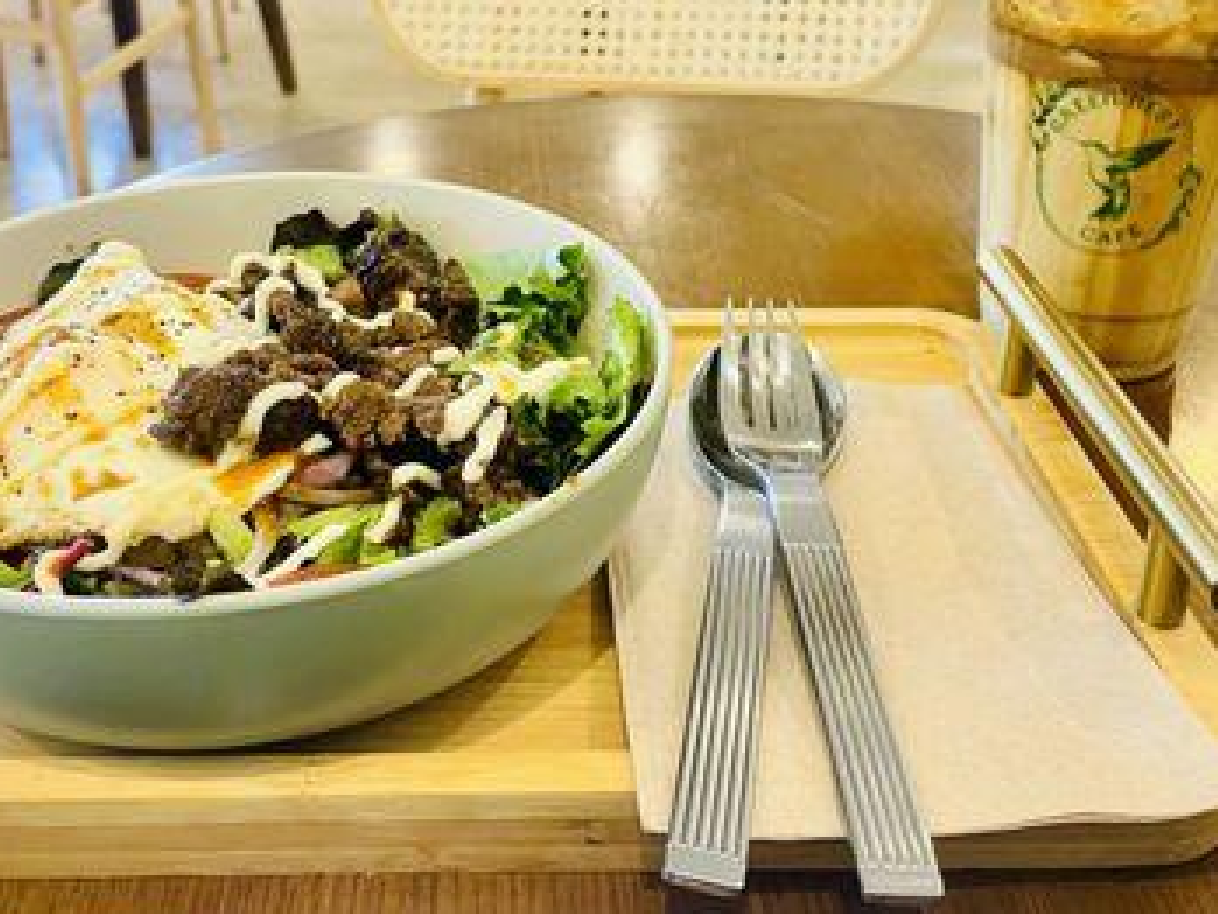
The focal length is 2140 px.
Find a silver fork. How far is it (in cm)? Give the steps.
Position in the image: (827, 597)
Edges: (750, 309), (904, 898)
Size in pixels = sqrt((904 - 750)**2 + (898 - 309)**2) = 609 px
True size ~ 14.7 cm
Depth = focal length * true size / size in pixels = 2140 * 14.7 / 609 = 51.7 cm
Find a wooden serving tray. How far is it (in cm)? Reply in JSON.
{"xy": [302, 803], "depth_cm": 46.0}
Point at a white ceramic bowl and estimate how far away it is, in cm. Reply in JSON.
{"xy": [208, 635], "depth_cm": 43.8}
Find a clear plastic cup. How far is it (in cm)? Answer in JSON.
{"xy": [1132, 89], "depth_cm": 60.5}
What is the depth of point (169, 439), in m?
0.495
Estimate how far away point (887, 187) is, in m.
0.775
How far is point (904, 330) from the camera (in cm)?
65.6
